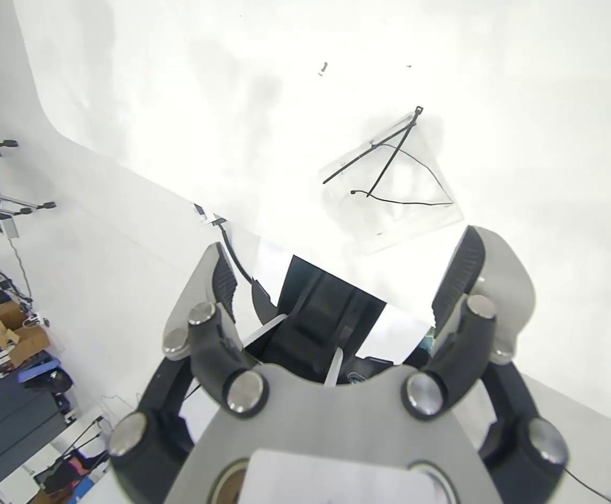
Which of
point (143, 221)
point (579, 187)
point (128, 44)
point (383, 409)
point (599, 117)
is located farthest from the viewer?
point (143, 221)

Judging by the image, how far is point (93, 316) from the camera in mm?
2626

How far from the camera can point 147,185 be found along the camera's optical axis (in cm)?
145.4

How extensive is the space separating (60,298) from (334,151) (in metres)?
3.64

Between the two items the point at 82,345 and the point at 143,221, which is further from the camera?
the point at 82,345

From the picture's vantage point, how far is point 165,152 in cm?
34.1

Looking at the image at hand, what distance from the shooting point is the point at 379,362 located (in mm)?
779

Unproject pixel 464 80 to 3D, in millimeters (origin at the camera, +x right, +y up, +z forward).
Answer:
(126, 136, 157)

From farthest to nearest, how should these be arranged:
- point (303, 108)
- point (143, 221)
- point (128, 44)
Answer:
point (143, 221) → point (128, 44) → point (303, 108)

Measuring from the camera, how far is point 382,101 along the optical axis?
191 millimetres

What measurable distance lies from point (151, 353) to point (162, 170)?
8.255 feet

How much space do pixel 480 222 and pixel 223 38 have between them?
31.7cm

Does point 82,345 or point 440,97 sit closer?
point 440,97

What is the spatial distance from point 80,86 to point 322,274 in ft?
2.05

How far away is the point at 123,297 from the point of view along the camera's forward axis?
86.06 inches

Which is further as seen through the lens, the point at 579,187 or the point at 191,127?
the point at 191,127

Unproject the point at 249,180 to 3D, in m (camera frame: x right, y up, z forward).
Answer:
(-0.067, 0.092, 0.299)

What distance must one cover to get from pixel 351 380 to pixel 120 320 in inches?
91.85

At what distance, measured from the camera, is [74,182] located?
5.804 ft

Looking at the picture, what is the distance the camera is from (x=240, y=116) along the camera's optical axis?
265mm

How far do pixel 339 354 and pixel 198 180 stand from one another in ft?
1.95

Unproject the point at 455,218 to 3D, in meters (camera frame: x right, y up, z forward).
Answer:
(0.146, 0.033, 0.207)

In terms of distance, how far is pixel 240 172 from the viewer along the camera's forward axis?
30.0cm
